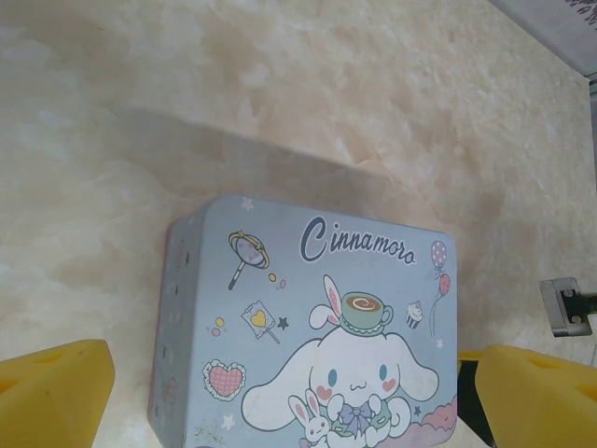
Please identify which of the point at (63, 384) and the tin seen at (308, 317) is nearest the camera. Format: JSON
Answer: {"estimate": "point at (63, 384)"}
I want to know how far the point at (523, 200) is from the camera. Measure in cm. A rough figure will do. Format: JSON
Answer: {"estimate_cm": 45}
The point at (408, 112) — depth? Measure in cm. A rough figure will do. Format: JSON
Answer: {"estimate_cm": 35}
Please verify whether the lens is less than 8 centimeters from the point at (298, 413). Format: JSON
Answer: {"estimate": false}
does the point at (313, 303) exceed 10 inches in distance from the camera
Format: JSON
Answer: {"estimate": false}
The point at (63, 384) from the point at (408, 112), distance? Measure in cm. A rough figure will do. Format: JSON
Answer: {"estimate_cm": 34}
